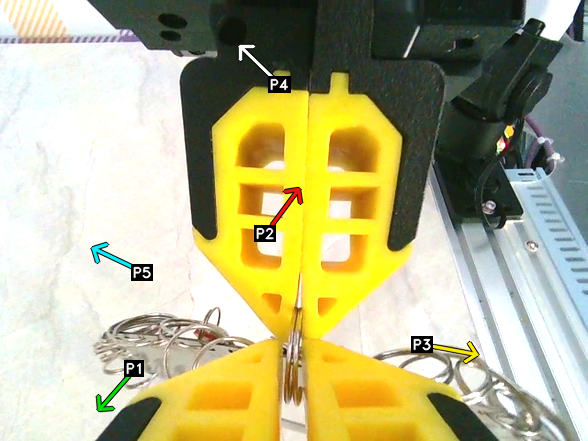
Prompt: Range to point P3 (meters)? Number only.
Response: 0.280

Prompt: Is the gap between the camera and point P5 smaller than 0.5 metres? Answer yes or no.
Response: yes

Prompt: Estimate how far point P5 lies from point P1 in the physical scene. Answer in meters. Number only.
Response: 0.148

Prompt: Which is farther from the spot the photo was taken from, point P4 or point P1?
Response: point P1

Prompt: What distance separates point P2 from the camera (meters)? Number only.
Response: 0.079

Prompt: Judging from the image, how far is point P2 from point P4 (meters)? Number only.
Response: 0.031

